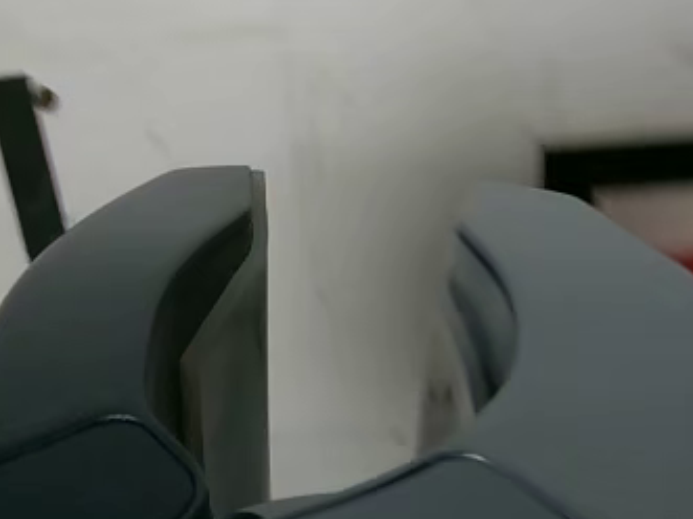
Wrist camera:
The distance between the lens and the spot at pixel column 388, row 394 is 319 millimeters.
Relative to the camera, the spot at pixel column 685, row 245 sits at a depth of 288 millimeters.
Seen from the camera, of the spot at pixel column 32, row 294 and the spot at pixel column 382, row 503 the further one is the spot at pixel column 32, row 294.
